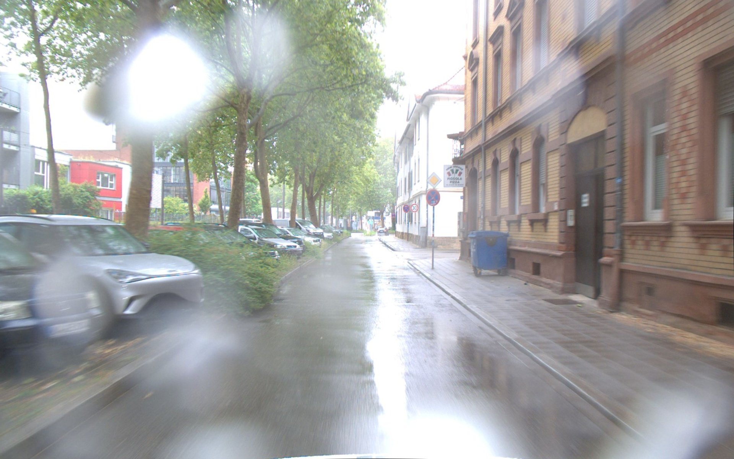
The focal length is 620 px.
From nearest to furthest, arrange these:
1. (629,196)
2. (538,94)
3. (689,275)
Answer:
(689,275) → (629,196) → (538,94)

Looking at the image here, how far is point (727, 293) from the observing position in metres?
7.80

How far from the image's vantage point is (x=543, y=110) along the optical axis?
1534cm

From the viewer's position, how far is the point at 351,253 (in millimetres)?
22321

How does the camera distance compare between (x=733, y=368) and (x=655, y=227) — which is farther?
(x=655, y=227)

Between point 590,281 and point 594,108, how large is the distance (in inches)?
132

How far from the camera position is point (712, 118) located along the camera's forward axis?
8.28m

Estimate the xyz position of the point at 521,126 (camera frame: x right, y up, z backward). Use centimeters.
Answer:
(422, 269, -1759)

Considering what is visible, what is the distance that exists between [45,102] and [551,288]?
2179cm

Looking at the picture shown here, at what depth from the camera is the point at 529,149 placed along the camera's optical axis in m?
16.9

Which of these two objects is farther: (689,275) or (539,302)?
(539,302)

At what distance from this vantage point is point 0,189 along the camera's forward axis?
126 feet

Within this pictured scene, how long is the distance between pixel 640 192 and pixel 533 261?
608 centimetres

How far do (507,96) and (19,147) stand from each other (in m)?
40.9

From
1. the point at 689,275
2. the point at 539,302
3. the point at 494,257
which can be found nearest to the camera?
the point at 689,275

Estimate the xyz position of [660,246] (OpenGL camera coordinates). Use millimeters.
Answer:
(4416, -310, -9477)

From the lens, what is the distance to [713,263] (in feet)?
26.6

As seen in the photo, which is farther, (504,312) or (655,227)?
(504,312)

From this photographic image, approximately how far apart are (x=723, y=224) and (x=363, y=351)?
475cm

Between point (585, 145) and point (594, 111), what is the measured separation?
1198mm

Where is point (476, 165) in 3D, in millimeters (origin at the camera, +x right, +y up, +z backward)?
(4042, 2241, -24148)

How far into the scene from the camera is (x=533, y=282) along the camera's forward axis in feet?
52.5

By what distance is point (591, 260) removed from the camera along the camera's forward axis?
1268 centimetres
